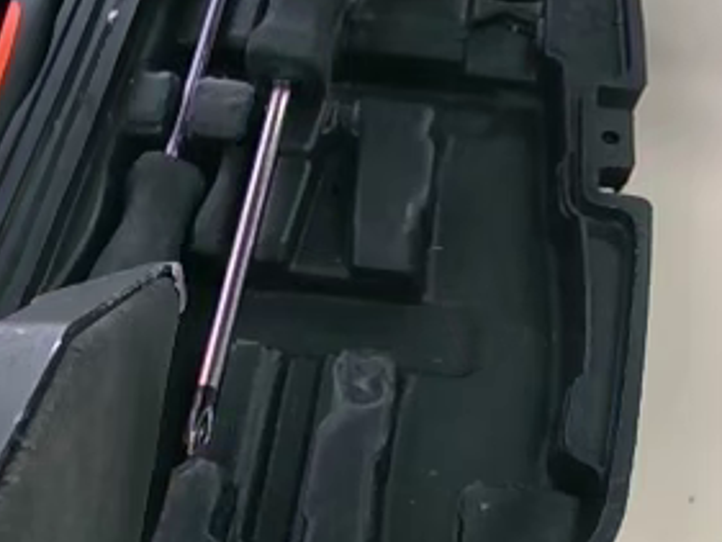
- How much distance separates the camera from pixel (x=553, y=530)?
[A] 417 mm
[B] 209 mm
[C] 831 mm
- B
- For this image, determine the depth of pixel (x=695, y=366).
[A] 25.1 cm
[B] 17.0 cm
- A
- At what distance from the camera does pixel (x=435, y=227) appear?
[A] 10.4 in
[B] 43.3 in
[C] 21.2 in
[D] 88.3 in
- A
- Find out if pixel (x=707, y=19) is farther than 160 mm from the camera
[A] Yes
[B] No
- A
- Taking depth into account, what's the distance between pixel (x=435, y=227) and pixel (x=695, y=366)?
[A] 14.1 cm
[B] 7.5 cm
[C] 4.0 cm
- B
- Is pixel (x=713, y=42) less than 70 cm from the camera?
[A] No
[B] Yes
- B
